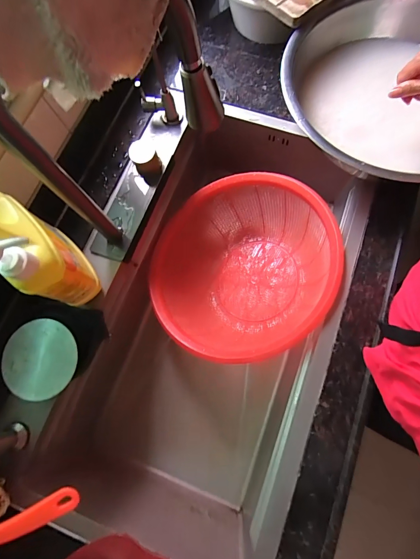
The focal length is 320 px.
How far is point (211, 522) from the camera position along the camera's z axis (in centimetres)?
57.1

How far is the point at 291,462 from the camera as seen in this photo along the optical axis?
47.4cm

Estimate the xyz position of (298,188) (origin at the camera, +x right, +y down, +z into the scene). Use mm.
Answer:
(167, -171, 578)

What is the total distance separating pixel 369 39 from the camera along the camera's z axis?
21.73 inches

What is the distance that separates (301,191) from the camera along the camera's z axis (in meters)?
0.573

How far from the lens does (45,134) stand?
56.7 cm

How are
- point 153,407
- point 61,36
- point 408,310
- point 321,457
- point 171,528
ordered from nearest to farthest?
point 61,36, point 408,310, point 321,457, point 171,528, point 153,407

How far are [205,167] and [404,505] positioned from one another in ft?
4.380

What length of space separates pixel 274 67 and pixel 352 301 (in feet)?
1.585

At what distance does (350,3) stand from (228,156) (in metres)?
0.347

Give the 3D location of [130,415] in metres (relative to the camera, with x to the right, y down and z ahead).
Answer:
(-0.151, 0.261, 0.654)

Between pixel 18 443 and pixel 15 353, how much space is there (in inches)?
5.22

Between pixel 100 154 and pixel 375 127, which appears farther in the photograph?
pixel 100 154

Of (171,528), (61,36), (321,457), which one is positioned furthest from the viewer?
(171,528)

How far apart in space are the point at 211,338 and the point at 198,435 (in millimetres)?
206

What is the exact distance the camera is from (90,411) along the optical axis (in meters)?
0.633

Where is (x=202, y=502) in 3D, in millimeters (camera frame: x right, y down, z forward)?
(-11, 406, 620)

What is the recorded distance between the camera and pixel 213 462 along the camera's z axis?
2.141ft

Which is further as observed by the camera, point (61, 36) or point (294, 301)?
point (294, 301)

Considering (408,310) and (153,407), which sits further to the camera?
(153,407)

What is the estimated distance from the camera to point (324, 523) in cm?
44.6

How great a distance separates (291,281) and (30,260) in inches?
18.69

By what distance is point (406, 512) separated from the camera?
3.738 ft
